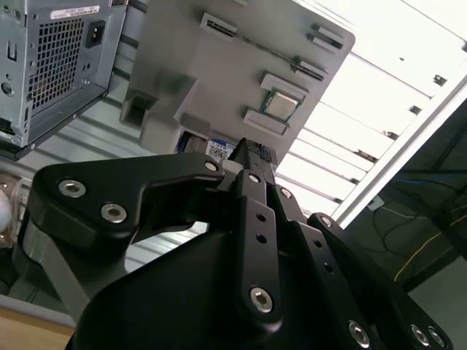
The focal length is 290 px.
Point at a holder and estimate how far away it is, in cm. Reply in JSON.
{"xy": [220, 65], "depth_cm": 33.1}
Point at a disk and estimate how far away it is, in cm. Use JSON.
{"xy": [220, 149], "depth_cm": 34.0}
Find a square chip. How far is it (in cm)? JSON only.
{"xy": [281, 106], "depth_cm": 34.4}
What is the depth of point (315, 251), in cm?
9.2
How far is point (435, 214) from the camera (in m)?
1.437
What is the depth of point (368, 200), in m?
0.431
